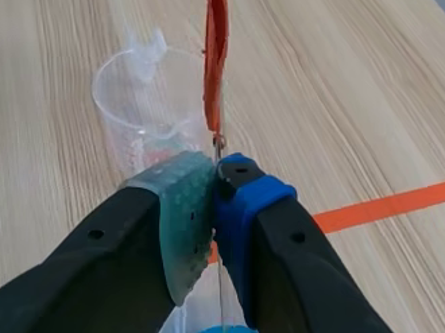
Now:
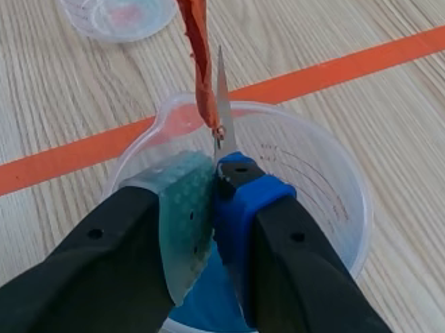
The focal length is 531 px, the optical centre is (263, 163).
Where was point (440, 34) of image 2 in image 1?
[397, 200]
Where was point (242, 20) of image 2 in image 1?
hidden
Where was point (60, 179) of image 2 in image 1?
hidden
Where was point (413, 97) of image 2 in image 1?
[370, 253]
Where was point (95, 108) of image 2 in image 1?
hidden
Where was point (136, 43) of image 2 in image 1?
hidden
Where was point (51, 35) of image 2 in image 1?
[101, 169]
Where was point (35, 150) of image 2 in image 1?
hidden
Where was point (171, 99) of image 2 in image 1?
hidden
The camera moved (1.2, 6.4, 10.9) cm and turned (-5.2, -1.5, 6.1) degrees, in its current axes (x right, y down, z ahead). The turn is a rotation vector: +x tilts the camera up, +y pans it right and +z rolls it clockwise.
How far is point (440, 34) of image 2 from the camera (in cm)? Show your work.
Same point in image 1: (397, 200)
Lens distortion: small
With the camera's turn undone = (397, 200) rotated by (5.2, 1.5, -6.1) degrees = (412, 137)
Disparity in y = 137 - 34 = 103 px
Pixels from centre = 137 - 163 = -26 px
Depth = (focal length * move down - pixels from centre * move ahead) / disparity = (531 * 6.4 - (-26) * 10.9) / 103 = (3398.4 - (-283.4)) / 103 = 3681.8 / 103 = 35.7 cm
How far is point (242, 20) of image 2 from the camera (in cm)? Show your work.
Same point in image 1: hidden, so can't triangulate
Estimated depth ≈ 36.2 cm
